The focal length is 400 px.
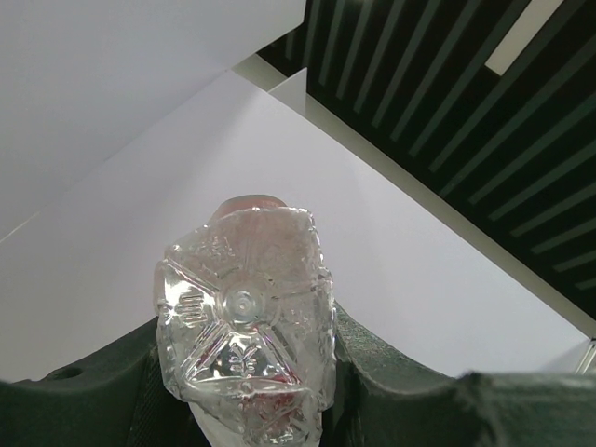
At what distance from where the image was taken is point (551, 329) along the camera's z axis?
815 mm

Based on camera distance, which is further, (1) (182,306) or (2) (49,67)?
(2) (49,67)

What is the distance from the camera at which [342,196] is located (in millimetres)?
907

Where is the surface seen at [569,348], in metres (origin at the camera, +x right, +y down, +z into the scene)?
(0.533, 0.246, 0.801)

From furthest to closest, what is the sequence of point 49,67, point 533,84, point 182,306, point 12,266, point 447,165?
1. point 447,165
2. point 533,84
3. point 12,266
4. point 49,67
5. point 182,306

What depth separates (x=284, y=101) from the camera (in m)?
1.305

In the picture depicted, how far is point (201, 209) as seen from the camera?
87.3 cm

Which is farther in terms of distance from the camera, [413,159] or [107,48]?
[413,159]

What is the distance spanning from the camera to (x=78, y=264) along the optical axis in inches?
31.55

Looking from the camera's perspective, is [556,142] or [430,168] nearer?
[556,142]

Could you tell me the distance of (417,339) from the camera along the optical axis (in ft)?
2.585

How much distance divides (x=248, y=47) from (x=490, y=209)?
6.639 ft

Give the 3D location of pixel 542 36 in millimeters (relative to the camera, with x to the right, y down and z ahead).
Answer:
(1025, -784, 1717)

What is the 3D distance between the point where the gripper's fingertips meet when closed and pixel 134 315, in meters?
0.708

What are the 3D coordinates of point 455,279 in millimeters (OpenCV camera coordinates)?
(328, 117, 844)

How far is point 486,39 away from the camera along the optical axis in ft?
6.180

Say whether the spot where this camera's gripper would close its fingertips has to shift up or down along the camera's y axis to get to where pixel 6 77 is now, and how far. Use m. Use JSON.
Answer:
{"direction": "up", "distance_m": 0.260}

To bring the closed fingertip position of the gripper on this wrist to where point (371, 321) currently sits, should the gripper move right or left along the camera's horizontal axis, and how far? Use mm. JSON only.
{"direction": "right", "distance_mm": 158}

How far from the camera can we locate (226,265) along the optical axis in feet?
0.300

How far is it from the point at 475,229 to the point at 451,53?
3.917 feet

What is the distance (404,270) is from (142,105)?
0.684 meters

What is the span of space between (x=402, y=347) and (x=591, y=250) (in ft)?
6.663

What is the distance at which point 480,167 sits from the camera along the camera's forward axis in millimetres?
2388

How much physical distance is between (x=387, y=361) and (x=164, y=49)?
0.911 m

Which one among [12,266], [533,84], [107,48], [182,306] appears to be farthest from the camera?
[533,84]

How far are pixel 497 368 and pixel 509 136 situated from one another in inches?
66.52

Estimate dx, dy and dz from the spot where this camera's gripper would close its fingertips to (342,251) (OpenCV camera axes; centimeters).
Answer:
(10.7, 3.5, 70.4)
